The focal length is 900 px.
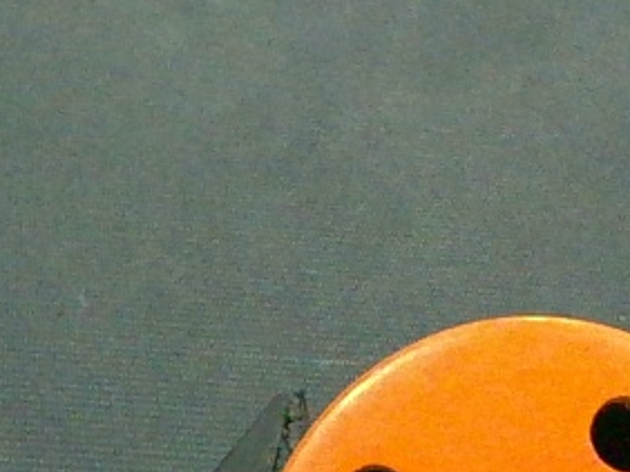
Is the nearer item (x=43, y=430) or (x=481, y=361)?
(x=481, y=361)

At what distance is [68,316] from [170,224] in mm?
47

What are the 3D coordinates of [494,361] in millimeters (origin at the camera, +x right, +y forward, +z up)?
(15, 72, -10)

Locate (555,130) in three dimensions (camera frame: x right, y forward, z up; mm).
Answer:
(98, 355, 43)

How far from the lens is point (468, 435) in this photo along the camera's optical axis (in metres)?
0.070

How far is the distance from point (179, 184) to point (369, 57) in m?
0.106

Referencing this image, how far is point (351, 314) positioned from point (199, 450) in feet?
0.213

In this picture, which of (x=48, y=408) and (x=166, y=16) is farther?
(x=166, y=16)

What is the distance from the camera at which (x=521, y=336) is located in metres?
0.072

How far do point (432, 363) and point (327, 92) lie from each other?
0.302 m

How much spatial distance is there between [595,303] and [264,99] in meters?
0.154

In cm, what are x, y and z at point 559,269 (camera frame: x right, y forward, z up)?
(8.6, 30.9, -1.2)

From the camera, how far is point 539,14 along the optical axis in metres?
0.406

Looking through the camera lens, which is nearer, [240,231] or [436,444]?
[436,444]

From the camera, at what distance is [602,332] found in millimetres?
72

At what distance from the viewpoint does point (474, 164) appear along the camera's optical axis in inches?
13.44

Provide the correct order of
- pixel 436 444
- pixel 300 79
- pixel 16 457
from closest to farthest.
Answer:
pixel 436 444
pixel 16 457
pixel 300 79

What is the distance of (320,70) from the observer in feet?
1.234

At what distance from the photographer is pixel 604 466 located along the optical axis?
68mm

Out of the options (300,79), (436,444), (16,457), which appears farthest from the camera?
(300,79)

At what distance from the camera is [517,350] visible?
0.236 ft

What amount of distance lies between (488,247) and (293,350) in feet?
0.261

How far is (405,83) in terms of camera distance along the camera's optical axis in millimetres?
372
